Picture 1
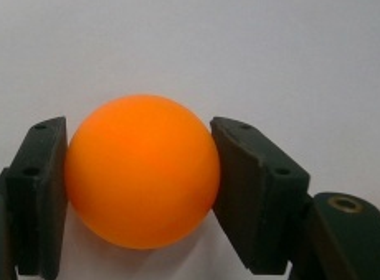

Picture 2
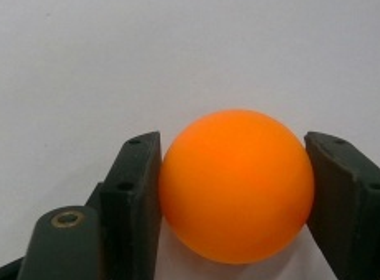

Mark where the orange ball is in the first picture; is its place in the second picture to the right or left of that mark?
right
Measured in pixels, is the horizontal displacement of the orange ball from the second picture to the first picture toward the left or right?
left
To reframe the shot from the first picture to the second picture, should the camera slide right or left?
left
